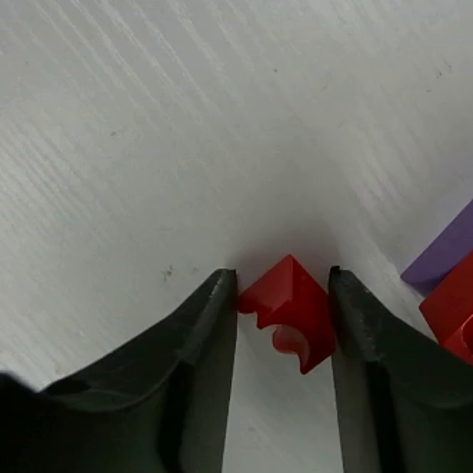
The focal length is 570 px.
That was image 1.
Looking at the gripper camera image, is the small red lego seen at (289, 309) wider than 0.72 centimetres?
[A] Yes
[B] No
[A]
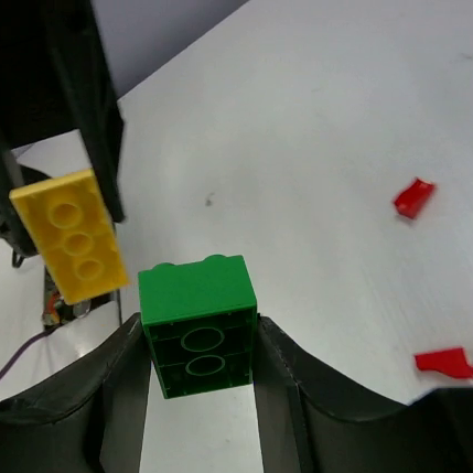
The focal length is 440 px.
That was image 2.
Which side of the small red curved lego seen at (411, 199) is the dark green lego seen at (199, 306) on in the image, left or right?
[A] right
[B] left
[B]
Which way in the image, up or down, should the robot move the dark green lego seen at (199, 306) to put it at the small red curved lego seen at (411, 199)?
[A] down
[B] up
[B]
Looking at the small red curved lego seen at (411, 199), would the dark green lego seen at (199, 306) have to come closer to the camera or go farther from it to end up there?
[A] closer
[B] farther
[B]
